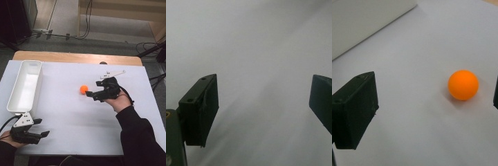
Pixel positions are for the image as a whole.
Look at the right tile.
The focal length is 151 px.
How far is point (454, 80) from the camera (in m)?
0.196
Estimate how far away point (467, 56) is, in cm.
25.2
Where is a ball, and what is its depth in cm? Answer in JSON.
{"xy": [463, 84], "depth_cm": 19.1}
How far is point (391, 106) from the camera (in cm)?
22.5
